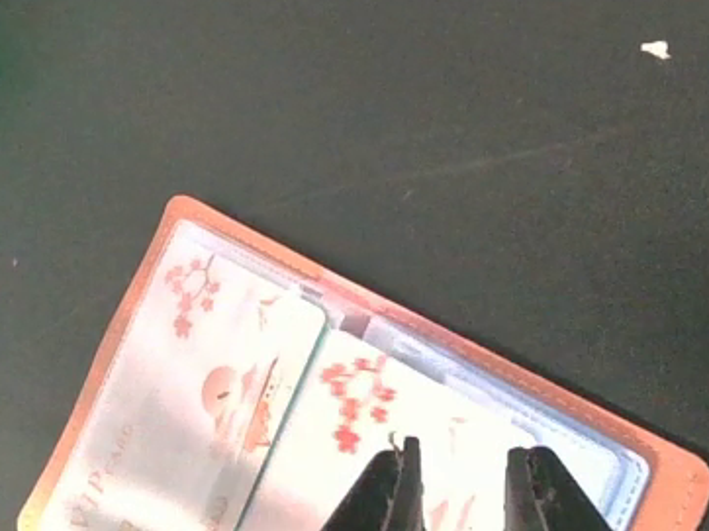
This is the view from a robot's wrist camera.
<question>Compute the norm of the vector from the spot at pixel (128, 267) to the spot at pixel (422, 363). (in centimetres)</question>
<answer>10.7 centimetres</answer>
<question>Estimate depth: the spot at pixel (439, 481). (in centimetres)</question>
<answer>15.4 centimetres</answer>
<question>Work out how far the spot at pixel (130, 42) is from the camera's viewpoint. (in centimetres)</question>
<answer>25.7 centimetres</answer>
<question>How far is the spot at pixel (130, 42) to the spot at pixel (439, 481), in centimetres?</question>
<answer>18.0 centimetres</answer>
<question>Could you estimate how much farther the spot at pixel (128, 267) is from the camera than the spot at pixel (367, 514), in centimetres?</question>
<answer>15.8 centimetres</answer>
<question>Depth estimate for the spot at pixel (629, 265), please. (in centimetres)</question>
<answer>15.3 centimetres</answer>
